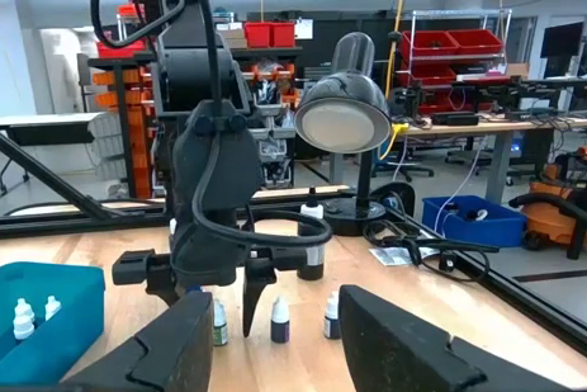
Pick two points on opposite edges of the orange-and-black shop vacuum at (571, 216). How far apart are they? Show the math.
Physical span ≈ 56.1 cm
Edges: (560, 155), (579, 254)
Span in the image = √((579 − 560)² + (254 − 155)²) = 101 px
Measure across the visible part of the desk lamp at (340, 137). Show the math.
Physical span ≈ 11.3 cm
Edges: (309, 144), (391, 126)
Span in the image = √((391 − 309)² + (144 − 126)²) = 84 px
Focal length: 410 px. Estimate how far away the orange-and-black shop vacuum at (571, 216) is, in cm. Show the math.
Distance = focal length × physical span / span in the image = 410 × 56.1 / 101 = 227.7 cm
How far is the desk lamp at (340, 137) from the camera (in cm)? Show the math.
Distance = focal length × physical span / span in the image = 410 × 11.3 / 84 = 55.2 cm
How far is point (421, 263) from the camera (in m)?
0.56
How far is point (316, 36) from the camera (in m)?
3.32
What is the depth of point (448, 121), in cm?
226.9
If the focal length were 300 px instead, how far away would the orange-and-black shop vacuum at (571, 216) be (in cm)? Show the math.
Distance = focal length × physical span / span in the image = 300 × 56.1 / 101 = 166.6 cm
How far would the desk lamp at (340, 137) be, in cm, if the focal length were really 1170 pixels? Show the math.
Distance = focal length × physical span / span in the image = 1170 × 11.3 / 84 = 157.4 cm
